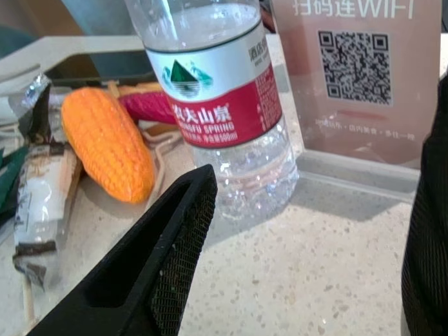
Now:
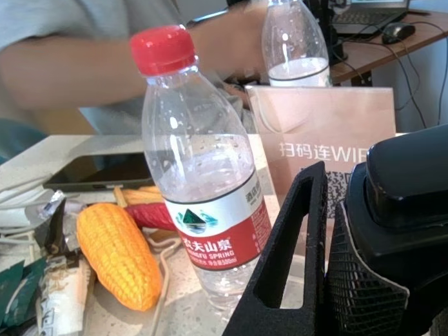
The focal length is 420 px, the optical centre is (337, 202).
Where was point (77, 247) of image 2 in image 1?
[64, 139]
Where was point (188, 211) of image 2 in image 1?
[176, 65]
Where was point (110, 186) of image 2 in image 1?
[105, 82]
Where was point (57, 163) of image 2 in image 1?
[49, 61]
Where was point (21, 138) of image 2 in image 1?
[17, 43]
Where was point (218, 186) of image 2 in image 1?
[212, 30]
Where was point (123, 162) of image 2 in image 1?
[120, 59]
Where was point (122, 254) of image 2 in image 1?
[110, 140]
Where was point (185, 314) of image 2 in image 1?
hidden
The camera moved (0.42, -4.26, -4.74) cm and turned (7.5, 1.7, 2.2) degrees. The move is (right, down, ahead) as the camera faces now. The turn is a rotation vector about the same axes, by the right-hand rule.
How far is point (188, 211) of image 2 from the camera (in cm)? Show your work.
In image 1: (176, 65)
Lens distortion: small
With the camera's turn undone = (176, 65) rotated by (-7.5, -1.7, -2.2) degrees = (163, 129)
Disparity in y = 129 - 211 = -82 px
Pixels from centre = 129 - 202 = -73 px
Depth = (focal length * move down - pixels from centre * move ahead) / disparity = (420 * (-4.26) - (-73) * (-4.74)) / (-82) = (-1789.2 - 346.02) / (-82) = -2135.22 / (-82) = 26.0 cm
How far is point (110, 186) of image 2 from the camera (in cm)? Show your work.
In image 1: (105, 82)
Lens distortion: small
With the camera's turn undone = (105, 82) rotated by (-7.5, -1.7, -2.2) degrees = (92, 147)
Disparity in y = 147 - 186 = -39 px
Pixels from centre = 147 - 202 = -55 px
Depth = (focal length * move down - pixels from centre * move ahead) / disparity = (420 * (-4.26) - (-55) * (-4.74)) / (-39) = (-1789.2 - 260.7) / (-39) = -2049.9 / (-39) = 52.6 cm
